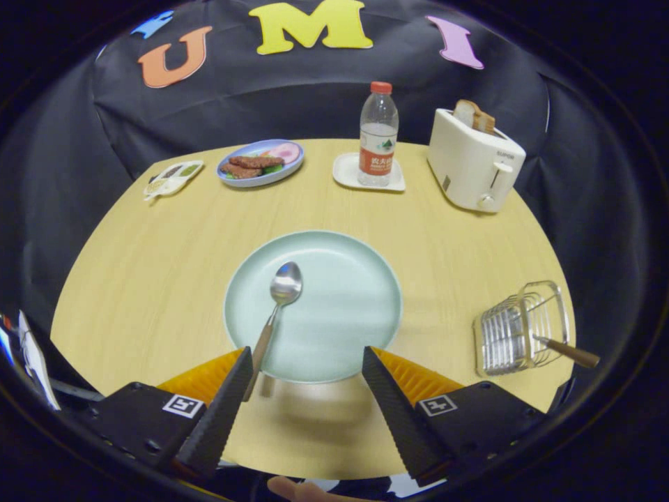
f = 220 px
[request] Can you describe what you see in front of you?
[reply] I see a light wooden table with a spoon on a round plate, a dish of food, a plastic bottle on a small tray, a toaster holding bread and a wire basket, with my gripper's two fingers in the foreground.
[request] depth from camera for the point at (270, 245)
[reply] 11.8 inches
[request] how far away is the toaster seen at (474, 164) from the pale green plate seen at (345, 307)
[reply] 12.8 inches
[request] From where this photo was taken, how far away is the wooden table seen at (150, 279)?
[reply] 11.2 inches
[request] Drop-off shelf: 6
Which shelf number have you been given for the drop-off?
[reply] The drop-off is shelf 6.
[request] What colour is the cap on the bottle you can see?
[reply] The bottle's cap is red.
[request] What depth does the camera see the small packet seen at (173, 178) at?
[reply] 18.2 inches
